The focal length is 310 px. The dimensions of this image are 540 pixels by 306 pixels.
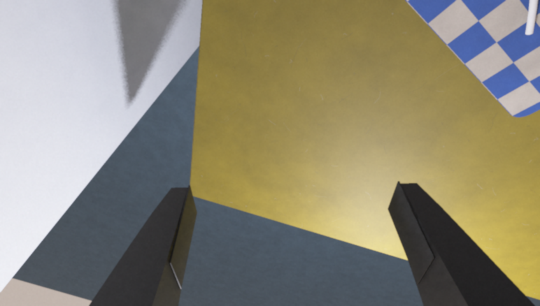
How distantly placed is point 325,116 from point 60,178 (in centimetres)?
42.2

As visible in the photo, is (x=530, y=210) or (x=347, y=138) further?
(x=530, y=210)

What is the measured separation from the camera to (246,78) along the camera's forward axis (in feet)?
1.269

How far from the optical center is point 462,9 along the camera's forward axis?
0.946ft

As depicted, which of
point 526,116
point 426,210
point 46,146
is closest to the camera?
point 426,210

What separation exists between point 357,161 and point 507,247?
12.53 inches

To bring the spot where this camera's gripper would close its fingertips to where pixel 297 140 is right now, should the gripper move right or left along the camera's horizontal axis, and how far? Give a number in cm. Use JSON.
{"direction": "right", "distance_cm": 3.0}

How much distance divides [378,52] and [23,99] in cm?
41.8

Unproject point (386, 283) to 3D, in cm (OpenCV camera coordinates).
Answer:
(81.5, 91.4, 214.8)

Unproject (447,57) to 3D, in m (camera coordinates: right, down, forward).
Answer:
(0.188, -0.101, 0.323)

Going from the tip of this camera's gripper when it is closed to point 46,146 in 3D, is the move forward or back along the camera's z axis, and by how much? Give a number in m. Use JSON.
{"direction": "forward", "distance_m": 0.305}

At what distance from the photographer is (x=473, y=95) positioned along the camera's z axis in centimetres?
34.6

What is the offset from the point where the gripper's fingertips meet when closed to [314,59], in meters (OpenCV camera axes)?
(0.041, -0.126, 0.228)

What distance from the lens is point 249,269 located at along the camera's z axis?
240.6cm

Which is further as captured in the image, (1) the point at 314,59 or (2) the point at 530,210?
(2) the point at 530,210

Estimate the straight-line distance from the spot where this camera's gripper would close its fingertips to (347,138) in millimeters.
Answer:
315

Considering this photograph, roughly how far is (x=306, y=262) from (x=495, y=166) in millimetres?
1911

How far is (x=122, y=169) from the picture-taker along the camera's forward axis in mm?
1809

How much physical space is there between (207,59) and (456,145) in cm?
33.5

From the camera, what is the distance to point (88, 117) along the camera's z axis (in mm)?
509

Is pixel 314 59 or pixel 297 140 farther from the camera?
pixel 297 140

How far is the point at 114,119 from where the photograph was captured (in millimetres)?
596

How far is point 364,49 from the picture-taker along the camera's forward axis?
1.095 ft

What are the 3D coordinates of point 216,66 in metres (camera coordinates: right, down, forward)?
(-0.067, -0.108, 0.383)

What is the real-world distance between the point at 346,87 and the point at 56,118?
0.401m

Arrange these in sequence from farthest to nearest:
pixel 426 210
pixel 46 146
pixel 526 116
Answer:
pixel 46 146 > pixel 526 116 > pixel 426 210

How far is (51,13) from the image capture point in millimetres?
370
